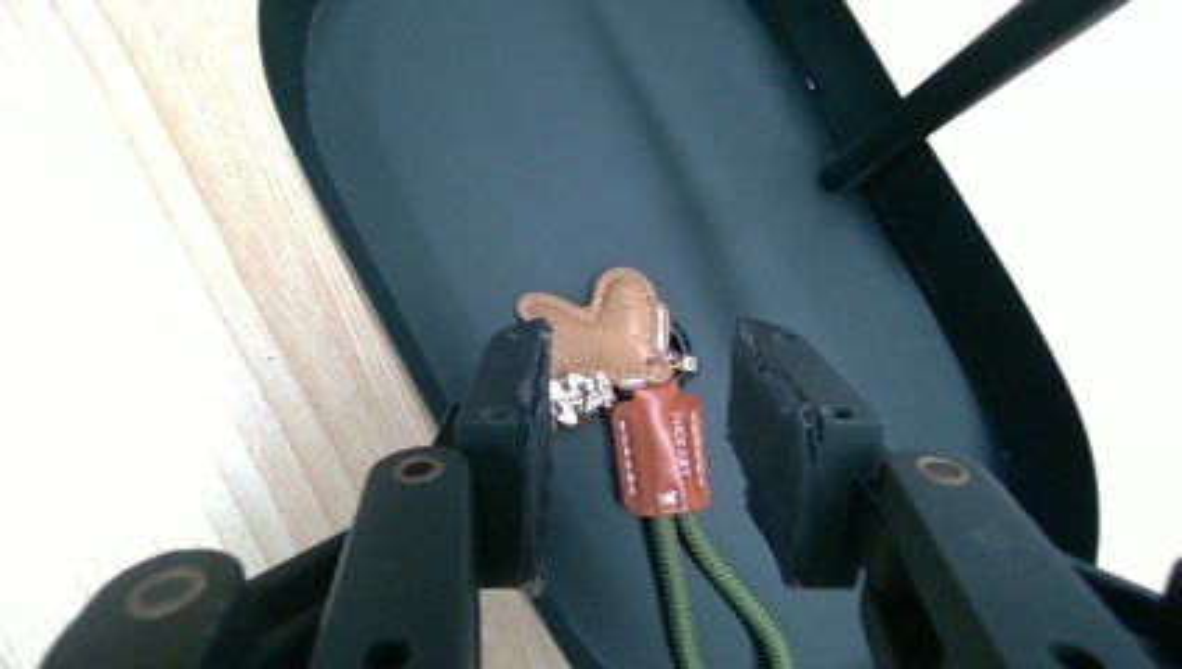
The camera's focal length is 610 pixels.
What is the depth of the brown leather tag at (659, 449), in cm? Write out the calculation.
Physical size ≈ 3.6 cm
Edges: (652, 385), (668, 515)
Size in pixels = √((668 − 652)² + (515 − 385)²) = 131 px
Depth = focal length × physical size ÷ size in pixels = 610 × 3.6 ÷ 131 = 16.8 cm
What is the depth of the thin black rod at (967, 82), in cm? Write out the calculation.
Physical size ≈ 1.1 cm
Edges: (951, 59), (978, 99)
Size in pixels = √((978 − 951)² + (99 − 59)²) = 48 px
Depth = focal length × physical size ÷ size in pixels = 610 × 1.1 ÷ 48 = 14.0 cm
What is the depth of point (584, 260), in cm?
18.6
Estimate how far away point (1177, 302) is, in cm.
20.2
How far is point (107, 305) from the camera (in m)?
0.173
